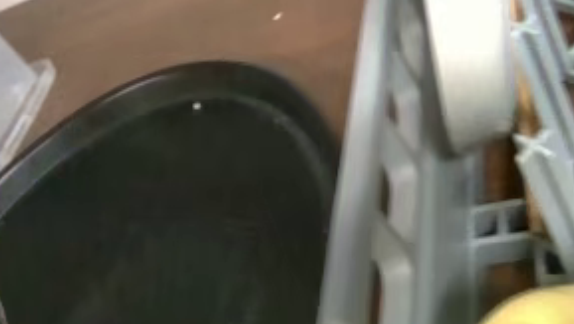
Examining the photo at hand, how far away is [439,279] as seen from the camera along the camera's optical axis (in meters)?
0.228

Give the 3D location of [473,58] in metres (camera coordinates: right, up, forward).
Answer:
(0.056, 0.031, 0.190)

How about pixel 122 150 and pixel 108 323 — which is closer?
pixel 108 323

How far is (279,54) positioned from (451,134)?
25.3 centimetres

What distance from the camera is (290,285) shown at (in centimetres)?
31.8

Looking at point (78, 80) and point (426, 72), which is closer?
point (426, 72)

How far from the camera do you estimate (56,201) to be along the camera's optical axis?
1.578 feet

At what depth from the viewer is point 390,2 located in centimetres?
25.5

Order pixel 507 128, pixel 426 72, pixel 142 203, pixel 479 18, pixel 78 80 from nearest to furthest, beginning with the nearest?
1. pixel 479 18
2. pixel 507 128
3. pixel 426 72
4. pixel 142 203
5. pixel 78 80

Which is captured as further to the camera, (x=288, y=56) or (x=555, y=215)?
(x=288, y=56)

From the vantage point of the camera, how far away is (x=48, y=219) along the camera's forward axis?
18.59 inches

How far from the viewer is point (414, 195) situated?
22.9 centimetres

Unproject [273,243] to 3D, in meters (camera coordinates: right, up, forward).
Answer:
(-0.007, -0.041, 0.340)

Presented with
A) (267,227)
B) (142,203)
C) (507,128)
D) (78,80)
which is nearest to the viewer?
(507,128)

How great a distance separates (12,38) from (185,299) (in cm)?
56.0

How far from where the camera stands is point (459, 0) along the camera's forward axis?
0.176m

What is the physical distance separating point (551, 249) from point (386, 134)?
0.254ft

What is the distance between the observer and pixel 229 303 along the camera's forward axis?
1.088 feet

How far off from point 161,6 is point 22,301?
11.85 inches

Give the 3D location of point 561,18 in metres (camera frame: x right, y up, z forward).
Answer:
(0.142, 0.074, 0.320)

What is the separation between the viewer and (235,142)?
16.17 inches

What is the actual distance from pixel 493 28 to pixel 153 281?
25.4cm
